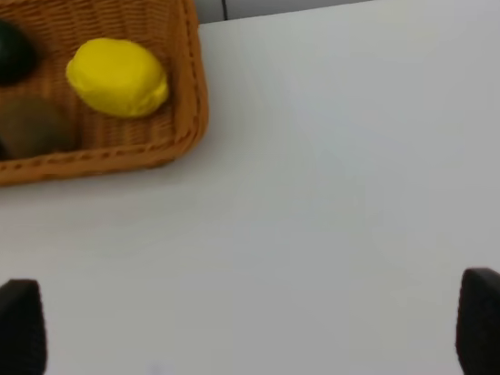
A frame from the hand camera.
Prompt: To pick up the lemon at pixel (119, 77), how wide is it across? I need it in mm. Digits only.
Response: 81

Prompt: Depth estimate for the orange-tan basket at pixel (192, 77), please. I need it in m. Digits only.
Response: 0.444

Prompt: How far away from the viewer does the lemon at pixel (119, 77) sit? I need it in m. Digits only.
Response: 0.441

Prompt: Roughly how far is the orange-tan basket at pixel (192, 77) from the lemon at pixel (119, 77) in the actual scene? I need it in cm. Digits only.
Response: 5.8

